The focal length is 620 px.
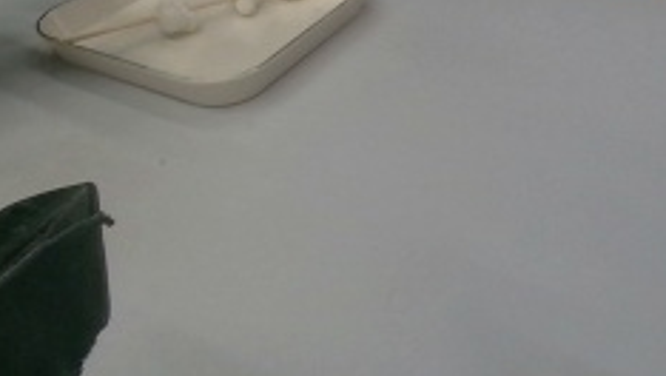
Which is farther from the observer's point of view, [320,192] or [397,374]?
[320,192]

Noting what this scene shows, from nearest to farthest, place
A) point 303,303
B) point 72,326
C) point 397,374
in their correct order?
point 72,326, point 397,374, point 303,303

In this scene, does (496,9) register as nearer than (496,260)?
No

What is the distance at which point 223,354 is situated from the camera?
192mm

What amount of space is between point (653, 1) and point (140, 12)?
1.006 ft

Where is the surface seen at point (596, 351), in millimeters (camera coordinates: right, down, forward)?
(78, 49, 183)

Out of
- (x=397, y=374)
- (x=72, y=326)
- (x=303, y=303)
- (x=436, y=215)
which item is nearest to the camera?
(x=72, y=326)

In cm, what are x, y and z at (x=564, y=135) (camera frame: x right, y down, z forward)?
(9.9, -2.3, 26.2)

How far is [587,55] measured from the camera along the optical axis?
0.311 m

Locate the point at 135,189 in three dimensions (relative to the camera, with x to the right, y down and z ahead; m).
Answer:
(-0.081, 0.000, 0.254)

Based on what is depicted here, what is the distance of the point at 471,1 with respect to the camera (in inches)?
14.48

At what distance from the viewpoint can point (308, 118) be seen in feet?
0.936

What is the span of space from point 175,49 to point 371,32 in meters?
0.109

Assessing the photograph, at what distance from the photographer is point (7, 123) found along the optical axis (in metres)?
0.297

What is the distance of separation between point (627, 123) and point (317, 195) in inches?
5.46

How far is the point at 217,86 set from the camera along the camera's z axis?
28.4cm

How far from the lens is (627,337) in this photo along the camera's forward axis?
0.185 metres

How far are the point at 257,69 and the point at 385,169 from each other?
0.082 meters

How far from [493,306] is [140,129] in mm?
179

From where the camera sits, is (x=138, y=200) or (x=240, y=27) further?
(x=240, y=27)

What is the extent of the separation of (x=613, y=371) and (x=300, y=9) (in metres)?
0.269

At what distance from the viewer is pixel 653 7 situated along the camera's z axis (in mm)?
347

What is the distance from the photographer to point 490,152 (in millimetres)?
257
